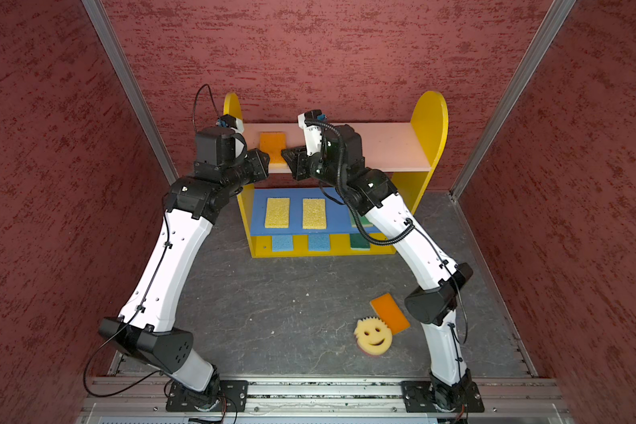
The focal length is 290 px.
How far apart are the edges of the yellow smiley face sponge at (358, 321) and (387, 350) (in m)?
0.11
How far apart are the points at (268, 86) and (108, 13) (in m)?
0.45
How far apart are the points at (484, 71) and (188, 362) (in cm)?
111.5
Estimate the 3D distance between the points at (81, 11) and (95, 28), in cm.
4.4
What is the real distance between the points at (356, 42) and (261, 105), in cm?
34.6
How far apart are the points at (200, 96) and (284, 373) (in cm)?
87.8
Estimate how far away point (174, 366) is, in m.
0.46
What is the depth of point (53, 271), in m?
0.65
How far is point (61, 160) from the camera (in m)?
0.67
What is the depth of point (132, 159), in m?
0.95
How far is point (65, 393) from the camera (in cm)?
68.3
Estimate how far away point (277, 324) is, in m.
0.88
